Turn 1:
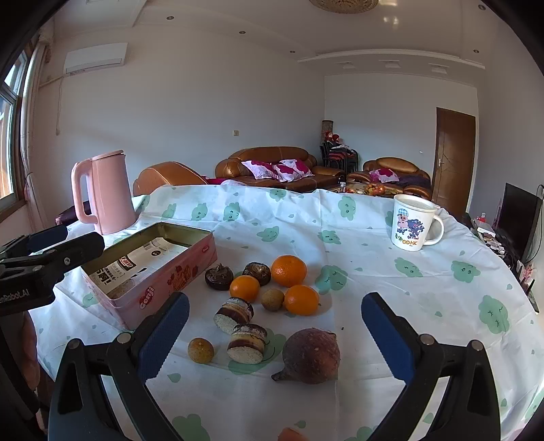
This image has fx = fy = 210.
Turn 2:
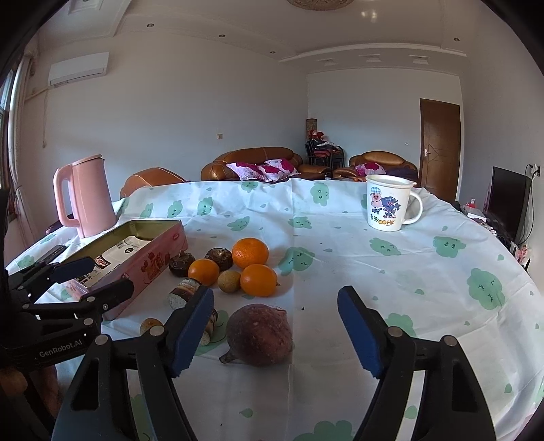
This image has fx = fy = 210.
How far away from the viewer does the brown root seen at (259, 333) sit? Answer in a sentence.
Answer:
I'd say 12.5 centimeters.
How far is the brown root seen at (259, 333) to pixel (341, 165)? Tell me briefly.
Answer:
About 444.9 centimeters, straight-line.
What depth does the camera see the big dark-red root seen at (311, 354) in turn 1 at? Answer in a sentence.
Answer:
Its depth is about 13.4 centimeters.
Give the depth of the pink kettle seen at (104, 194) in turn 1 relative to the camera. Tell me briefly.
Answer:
Looks like 39.7 centimeters.
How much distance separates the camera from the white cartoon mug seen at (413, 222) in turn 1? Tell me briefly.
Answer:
32.9 centimeters or so.
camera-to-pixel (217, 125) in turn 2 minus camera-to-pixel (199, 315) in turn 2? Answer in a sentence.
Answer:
Pixel (217, 125) in turn 2 sits 264.4 centimeters further back.
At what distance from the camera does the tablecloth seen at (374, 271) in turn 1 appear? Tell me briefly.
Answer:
29.7 centimeters from the camera.
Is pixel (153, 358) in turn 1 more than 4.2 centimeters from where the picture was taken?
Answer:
Yes
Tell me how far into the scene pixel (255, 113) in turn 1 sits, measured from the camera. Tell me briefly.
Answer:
294.6 centimeters from the camera.
